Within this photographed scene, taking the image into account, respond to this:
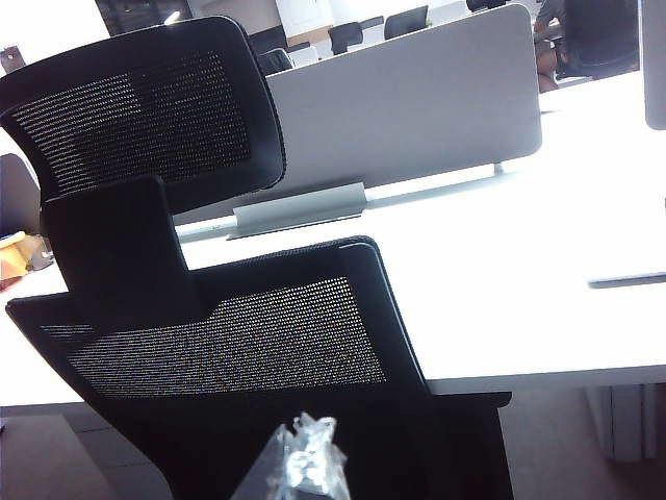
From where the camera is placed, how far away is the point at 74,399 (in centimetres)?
75.0

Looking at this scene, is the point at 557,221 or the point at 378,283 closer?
the point at 378,283

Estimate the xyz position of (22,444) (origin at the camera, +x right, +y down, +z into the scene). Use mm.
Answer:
(-1315, 812, 1962)

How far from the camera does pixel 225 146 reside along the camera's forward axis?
1.384 feet

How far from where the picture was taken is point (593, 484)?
117.0 cm

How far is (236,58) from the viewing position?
0.396 m

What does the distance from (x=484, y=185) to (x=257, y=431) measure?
0.743 metres

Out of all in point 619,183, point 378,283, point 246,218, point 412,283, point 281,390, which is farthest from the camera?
point 246,218

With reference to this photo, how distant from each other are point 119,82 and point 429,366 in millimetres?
454

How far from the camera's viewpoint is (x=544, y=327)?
593 mm

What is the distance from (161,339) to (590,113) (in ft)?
4.288

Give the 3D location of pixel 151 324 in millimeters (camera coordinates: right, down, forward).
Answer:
(-180, 73, 455)

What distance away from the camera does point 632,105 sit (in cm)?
128.6

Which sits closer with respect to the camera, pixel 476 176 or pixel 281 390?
pixel 281 390

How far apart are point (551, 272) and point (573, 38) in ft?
10.021

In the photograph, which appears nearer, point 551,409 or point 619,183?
point 619,183

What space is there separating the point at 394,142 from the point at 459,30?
27.2 cm

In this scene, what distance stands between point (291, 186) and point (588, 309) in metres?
0.825

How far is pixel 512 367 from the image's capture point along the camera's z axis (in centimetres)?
54.9

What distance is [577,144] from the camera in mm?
1149

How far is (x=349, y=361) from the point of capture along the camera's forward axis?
0.505m

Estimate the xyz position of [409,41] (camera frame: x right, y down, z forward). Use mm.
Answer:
(152, -449, 1029)

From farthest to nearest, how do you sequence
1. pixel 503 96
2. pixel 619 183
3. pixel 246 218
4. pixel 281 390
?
pixel 246 218
pixel 503 96
pixel 619 183
pixel 281 390
